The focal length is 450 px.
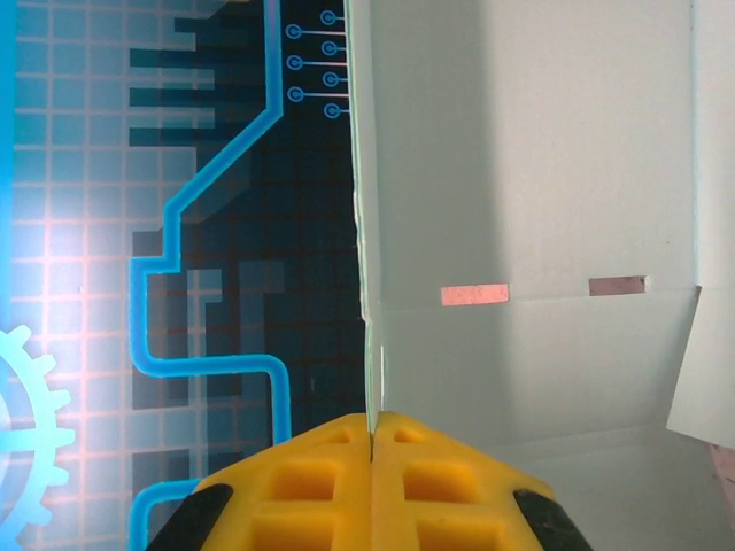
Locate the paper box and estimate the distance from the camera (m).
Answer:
(527, 172), 0.134 m

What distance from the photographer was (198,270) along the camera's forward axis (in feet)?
1.479

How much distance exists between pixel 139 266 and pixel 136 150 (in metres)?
0.120

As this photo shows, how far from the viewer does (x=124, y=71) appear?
460 millimetres

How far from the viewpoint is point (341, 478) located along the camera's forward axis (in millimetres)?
69

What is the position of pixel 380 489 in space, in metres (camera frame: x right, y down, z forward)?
(0.002, 0.030, 0.063)

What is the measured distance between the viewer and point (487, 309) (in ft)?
0.431

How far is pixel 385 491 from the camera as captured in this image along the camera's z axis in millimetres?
62

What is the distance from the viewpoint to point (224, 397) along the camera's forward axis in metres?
0.441

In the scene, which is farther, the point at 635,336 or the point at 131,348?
the point at 131,348

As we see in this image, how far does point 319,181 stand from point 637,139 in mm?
372

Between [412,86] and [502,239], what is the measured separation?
52 mm

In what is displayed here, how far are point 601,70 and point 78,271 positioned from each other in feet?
1.530

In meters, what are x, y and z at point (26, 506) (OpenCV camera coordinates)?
(-0.312, 0.212, 0.406)

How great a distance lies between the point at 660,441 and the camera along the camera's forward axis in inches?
5.59

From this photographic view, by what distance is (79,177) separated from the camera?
1.450 ft

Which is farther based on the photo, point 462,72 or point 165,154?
point 165,154
